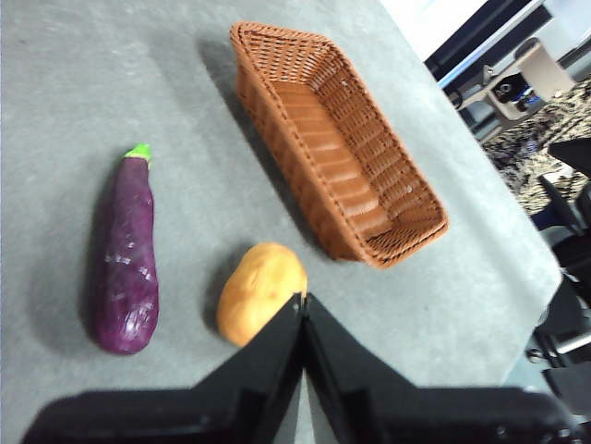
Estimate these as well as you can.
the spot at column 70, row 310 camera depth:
26.2 centimetres
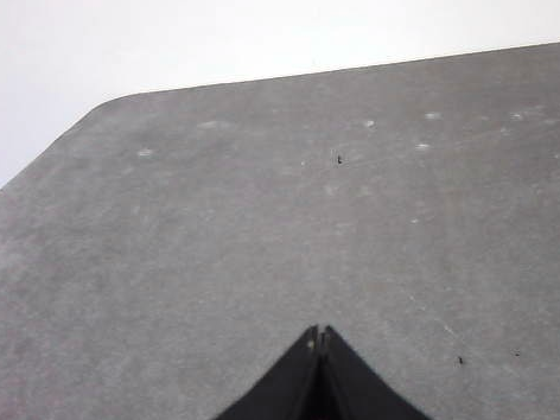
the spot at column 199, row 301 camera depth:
34.5 centimetres
